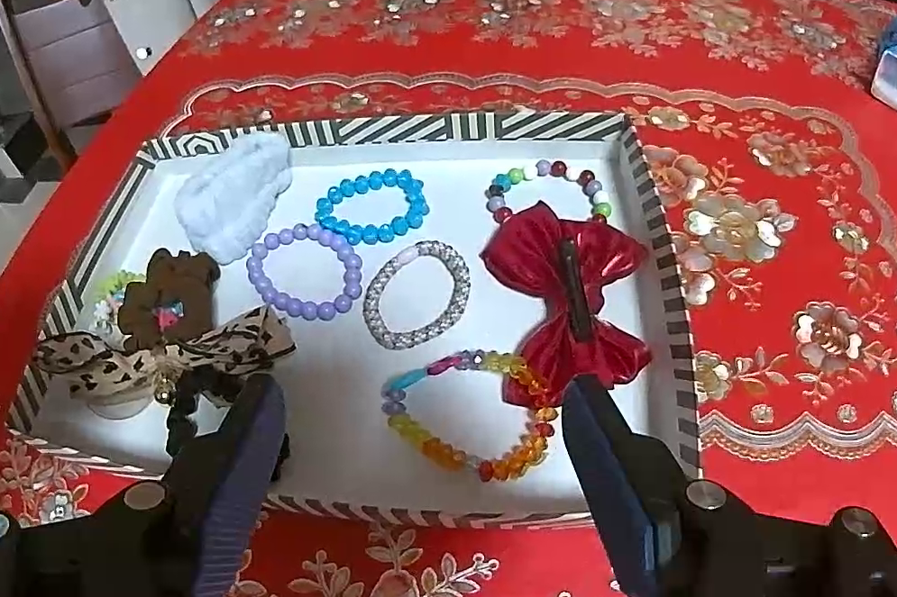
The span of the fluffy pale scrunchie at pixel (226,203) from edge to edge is 48 millimeters.
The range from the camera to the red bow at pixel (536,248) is 277 millimeters.
